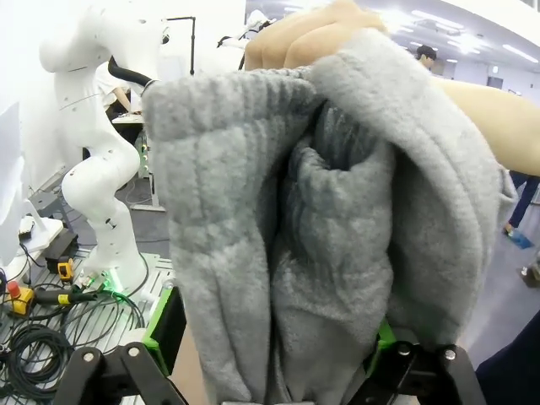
Q1. What distance separates point column 229, row 27 from the camera?
A: 3 feet
B: 11 feet
C: 2 feet
D: 6 feet
A1. B: 11 feet

Q2. For point column 148, row 184 and point column 297, row 314, whose distance to the camera is larger?
A: point column 297, row 314
B: point column 148, row 184
A2. B: point column 148, row 184

Q3. Range to point column 492, row 275?
A: 22 feet
B: 4 feet
C: 7 feet
D: 12 feet
A3. C: 7 feet

Q4. What is the Euclidean distance between point column 229, row 27 and point column 146, row 270?
A: 11 feet
B: 23 feet
A4. A: 11 feet

Q5. How much distance separates the camera from point column 29, row 94?
A: 7 feet
B: 4 feet
A5. A: 7 feet

